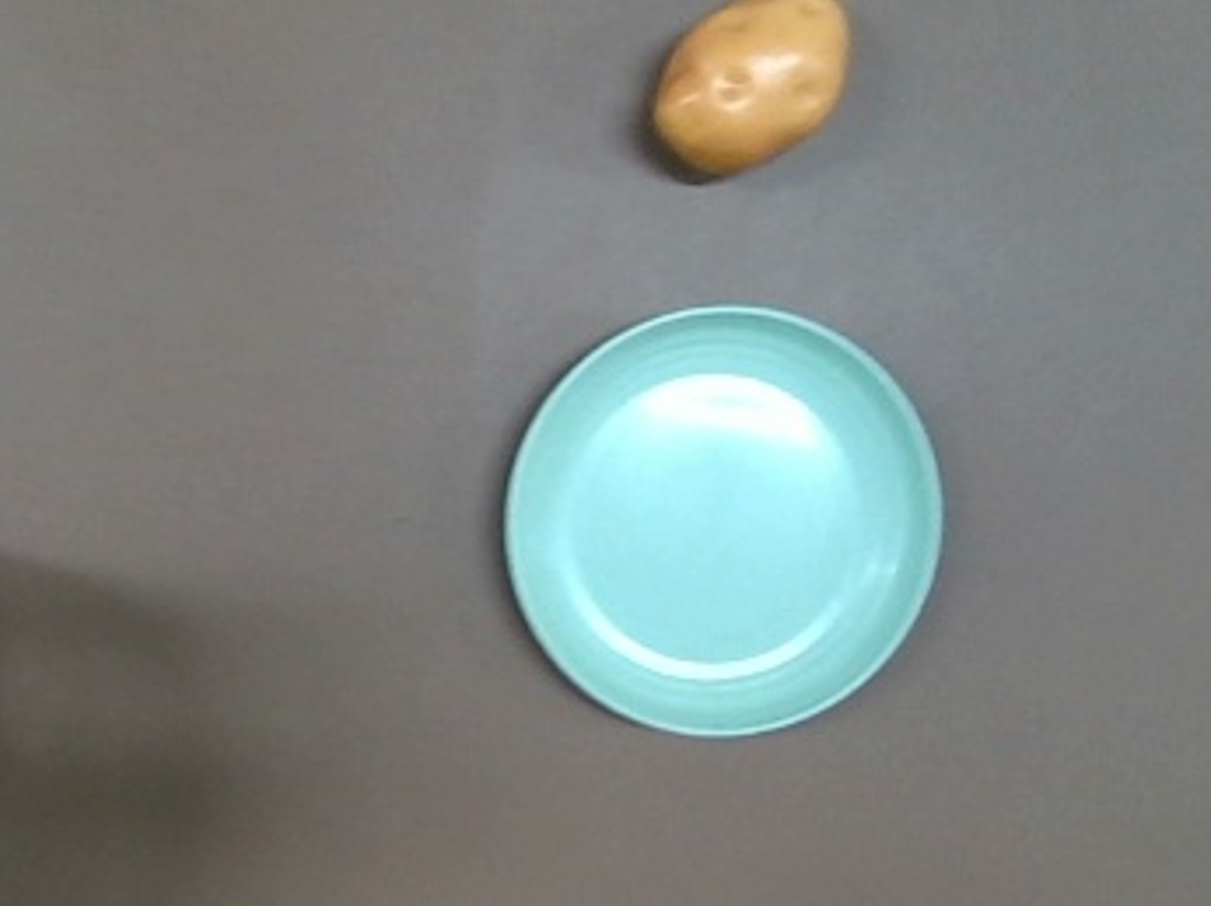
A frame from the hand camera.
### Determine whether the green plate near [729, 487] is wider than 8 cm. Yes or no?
Yes

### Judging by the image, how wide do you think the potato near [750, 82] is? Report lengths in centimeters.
About 9.0 cm, judging by the image.

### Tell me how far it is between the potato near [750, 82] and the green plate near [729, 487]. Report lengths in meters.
0.179 m or so.

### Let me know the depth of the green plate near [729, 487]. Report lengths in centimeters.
It's roughly 63.0 cm from the lens.

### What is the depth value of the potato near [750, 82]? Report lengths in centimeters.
56.7 cm.

